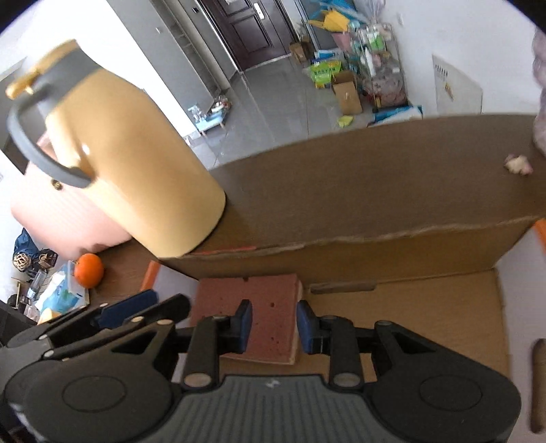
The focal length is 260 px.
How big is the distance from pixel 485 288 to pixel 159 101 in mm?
2820

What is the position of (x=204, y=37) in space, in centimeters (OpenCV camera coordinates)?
(-104.2, -310.4, 274.1)

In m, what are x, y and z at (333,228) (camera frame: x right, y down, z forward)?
(0.060, -0.016, 0.252)

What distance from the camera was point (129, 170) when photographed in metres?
0.218

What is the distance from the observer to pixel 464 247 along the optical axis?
146mm

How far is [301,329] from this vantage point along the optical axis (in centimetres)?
11.5

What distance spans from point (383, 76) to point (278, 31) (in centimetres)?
291.9

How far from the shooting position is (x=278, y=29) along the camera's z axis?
3008mm

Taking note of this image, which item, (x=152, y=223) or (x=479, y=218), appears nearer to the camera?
(x=479, y=218)

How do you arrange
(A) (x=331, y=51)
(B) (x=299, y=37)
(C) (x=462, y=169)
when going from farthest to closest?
(B) (x=299, y=37) → (A) (x=331, y=51) → (C) (x=462, y=169)

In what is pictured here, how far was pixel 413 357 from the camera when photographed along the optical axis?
6.5 cm

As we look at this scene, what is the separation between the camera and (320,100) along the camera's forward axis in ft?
6.680

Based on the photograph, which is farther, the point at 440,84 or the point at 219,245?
the point at 440,84

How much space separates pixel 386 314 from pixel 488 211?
0.509ft

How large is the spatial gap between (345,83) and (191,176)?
5.681 feet

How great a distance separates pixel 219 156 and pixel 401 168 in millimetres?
2084

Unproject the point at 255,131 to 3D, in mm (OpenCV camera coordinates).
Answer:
(-171, -1024, 2138)

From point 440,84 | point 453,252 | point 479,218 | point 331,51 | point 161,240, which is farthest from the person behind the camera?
point 331,51

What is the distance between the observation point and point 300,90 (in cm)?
233.2

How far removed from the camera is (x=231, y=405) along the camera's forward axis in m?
0.051

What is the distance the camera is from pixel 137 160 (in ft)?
0.715

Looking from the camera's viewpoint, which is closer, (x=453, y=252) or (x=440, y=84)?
(x=453, y=252)

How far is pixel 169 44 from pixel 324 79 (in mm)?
1837
